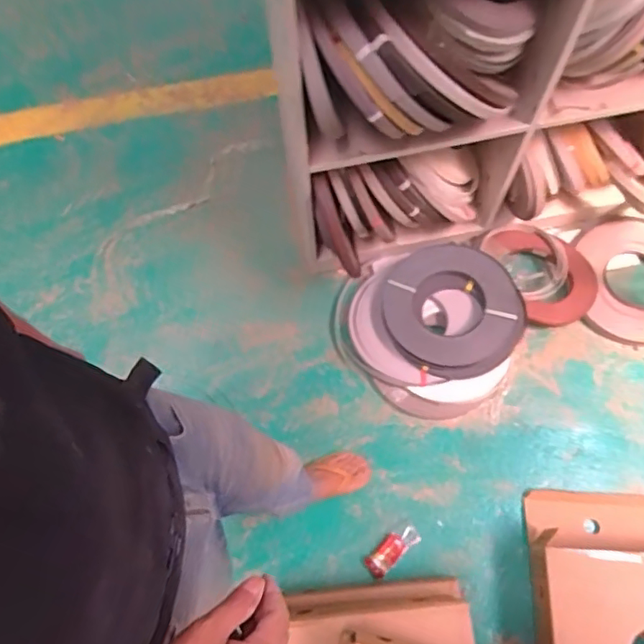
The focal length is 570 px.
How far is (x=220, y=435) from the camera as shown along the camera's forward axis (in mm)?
763

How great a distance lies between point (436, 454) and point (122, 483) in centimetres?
119.2

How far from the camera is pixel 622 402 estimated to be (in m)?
1.537

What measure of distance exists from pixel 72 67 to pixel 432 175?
4.641 ft

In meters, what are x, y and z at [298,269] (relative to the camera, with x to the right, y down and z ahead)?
(-0.072, -0.161, 1.756)

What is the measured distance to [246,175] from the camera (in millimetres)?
1848

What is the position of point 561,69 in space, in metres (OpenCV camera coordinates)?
(0.503, -0.530, 1.191)

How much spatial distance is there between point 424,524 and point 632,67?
3.685 ft

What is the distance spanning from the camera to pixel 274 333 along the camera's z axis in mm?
1650

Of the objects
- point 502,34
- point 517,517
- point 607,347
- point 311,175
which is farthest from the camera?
point 607,347

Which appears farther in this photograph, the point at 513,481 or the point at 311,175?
the point at 513,481

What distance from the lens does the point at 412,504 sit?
1.428 meters

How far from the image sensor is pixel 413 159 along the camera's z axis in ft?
4.609

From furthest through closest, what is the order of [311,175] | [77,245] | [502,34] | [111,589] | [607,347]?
[77,245], [607,347], [311,175], [502,34], [111,589]

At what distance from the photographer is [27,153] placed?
1.886 meters

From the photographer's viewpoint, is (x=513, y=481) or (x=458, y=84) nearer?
(x=458, y=84)

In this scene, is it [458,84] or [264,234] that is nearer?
[458,84]

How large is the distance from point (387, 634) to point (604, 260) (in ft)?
3.911

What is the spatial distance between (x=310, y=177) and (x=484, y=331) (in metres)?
0.610

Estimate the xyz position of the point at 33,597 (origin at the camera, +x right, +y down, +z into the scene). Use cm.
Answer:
(-14.8, 14.1, 29.0)

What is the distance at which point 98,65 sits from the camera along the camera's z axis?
6.651 ft

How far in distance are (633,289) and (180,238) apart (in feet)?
4.447

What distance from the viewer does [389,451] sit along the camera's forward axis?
1494 mm
